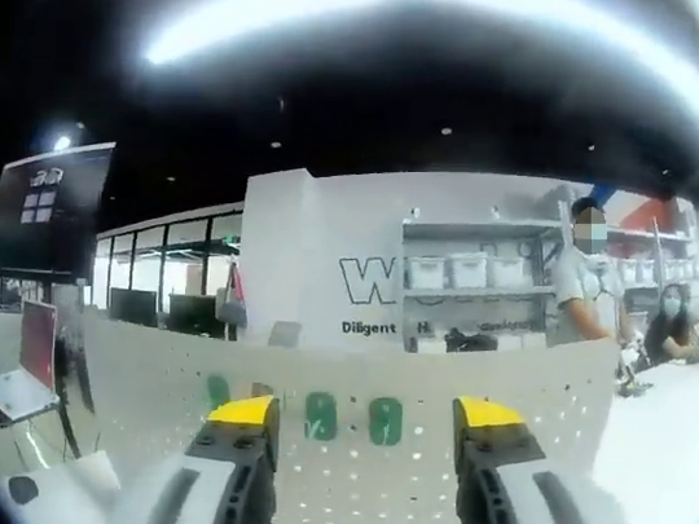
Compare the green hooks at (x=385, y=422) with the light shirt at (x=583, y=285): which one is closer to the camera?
green hooks
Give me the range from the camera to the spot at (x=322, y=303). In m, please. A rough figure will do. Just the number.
2.75
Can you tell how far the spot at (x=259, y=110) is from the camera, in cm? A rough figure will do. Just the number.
198
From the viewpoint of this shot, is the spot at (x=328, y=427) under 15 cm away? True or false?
false
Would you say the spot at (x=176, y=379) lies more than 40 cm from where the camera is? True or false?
false
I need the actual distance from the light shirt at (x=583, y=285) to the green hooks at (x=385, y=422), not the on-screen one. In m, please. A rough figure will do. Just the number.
1.31
